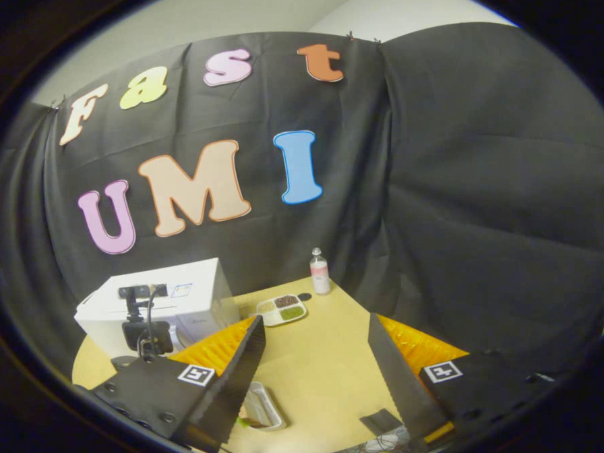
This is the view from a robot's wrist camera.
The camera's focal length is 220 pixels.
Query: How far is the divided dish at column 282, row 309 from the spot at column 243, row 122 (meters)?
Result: Close to 0.76 meters.
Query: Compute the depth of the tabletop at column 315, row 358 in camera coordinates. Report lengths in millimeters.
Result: It's 457 millimeters away.
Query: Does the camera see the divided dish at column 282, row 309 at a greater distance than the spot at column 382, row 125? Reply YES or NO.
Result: NO.
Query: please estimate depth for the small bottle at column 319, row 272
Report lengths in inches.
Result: 29 inches, roughly.
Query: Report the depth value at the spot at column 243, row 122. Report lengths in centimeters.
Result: About 69 centimeters from the camera.
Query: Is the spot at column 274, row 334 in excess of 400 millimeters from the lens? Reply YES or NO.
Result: YES.
